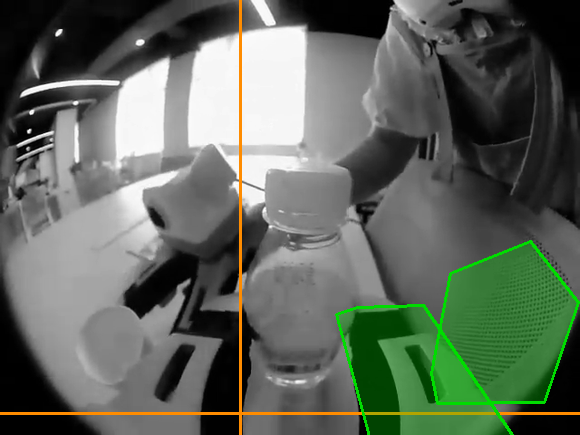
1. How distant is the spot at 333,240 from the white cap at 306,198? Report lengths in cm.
About 2.2 centimetres
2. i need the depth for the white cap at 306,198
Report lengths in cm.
About 6.9 centimetres
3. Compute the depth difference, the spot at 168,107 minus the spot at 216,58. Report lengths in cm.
About 30.2 centimetres
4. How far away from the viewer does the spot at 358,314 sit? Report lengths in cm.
About 8.3 centimetres
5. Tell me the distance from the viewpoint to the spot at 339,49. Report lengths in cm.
About 178.2 centimetres
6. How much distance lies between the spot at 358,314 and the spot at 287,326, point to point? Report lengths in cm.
About 3.6 centimetres
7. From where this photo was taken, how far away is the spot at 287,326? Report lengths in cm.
About 7.2 centimetres
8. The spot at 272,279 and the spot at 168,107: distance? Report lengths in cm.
About 353.1 centimetres
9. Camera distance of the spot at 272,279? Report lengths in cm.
About 7.5 centimetres
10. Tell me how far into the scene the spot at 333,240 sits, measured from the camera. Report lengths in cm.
About 7.8 centimetres
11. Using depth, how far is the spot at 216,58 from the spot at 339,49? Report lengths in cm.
About 177.5 centimetres
